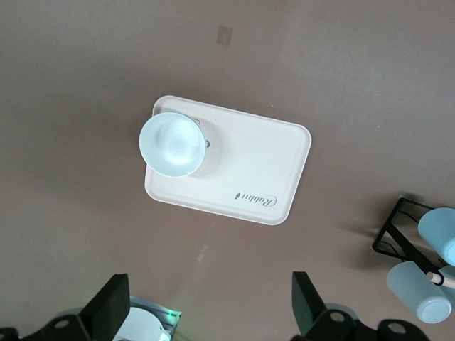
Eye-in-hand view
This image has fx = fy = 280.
lateral correction for the white bowl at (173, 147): left
the white bowl along-axis offset from the gripper tips (millimeters): 378
